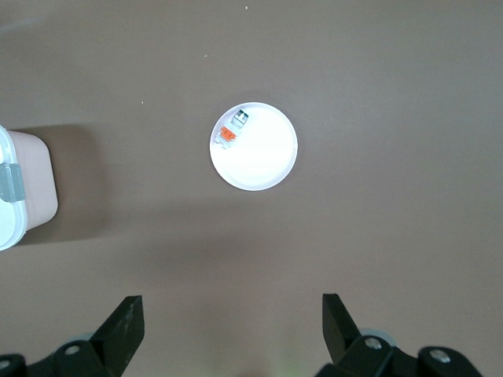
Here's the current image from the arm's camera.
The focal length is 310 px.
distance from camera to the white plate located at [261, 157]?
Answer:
Roughly 65.7 cm.
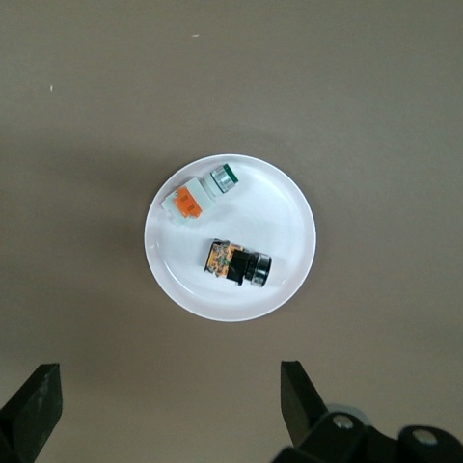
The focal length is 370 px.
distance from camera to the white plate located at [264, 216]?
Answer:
Roughly 40.8 cm.
